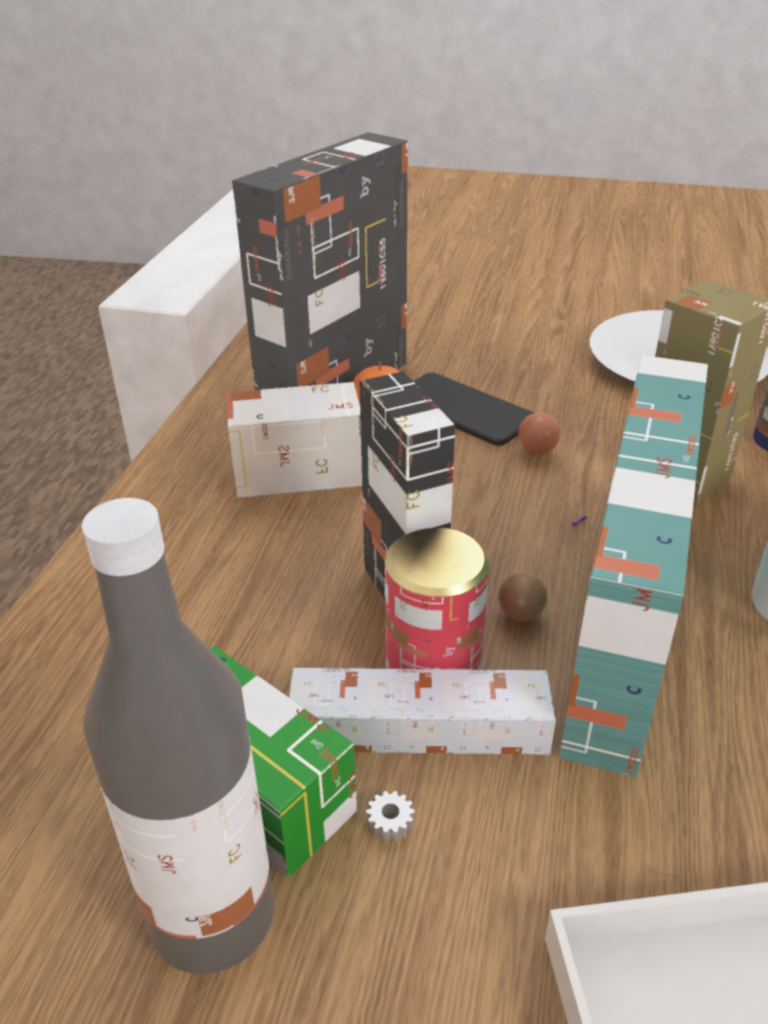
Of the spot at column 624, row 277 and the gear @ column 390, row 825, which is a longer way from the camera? The spot at column 624, row 277.
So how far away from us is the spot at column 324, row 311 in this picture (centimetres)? 93.9 centimeters.
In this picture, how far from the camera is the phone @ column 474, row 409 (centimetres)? 100.0 centimeters.
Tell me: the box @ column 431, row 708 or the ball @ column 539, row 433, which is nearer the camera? The box.
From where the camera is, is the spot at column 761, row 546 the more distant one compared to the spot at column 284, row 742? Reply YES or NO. YES.
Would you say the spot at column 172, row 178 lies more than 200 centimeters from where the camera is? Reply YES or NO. YES.
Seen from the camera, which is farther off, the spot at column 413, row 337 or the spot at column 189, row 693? The spot at column 413, row 337.
